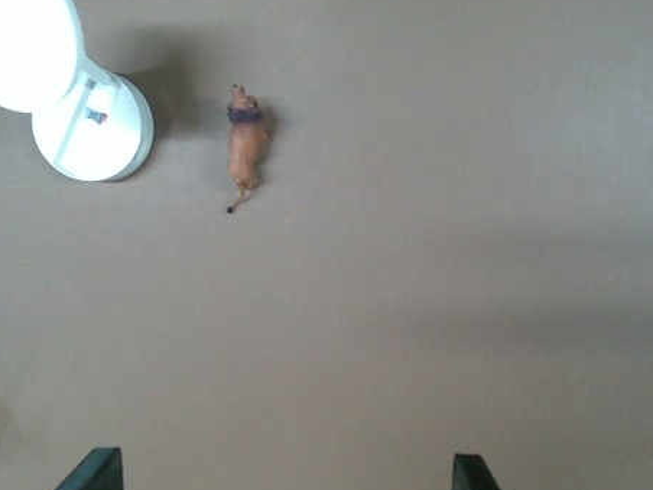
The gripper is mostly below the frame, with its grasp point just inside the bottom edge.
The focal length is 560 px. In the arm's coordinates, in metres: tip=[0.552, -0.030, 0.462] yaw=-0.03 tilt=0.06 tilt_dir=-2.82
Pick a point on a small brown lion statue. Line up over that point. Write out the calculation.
Small brown lion statue: at (247, 135)
Spot straight below the gripper: (340, 284)
Offset right in the picture ≈ -0.086 m
Offset up in the picture ≈ 0.157 m
Picture right, in the arm's axes = (cos(yaw), sin(yaw)) = (cos(-0.03), sin(-0.03)) = (1.000, -0.030)
Picture up, in the arm's axes = (-sin(yaw), cos(yaw)) = (0.030, 1.000)
Move = offset right * picture right + offset up * picture up = -0.086 * (1.000, -0.030) + 0.157 * (0.030, 1.000) = (-0.081, 0.160) m
Target = tip + move = (0.552, -0.030) + (-0.081, 0.160) = (0.471, 0.130) m
Length of the move = sqrt((-0.081)^2 + 0.160^2) = 0.179 m
Lined up before the move (within 0.02 m)? 0.179 >= 0.02, so no
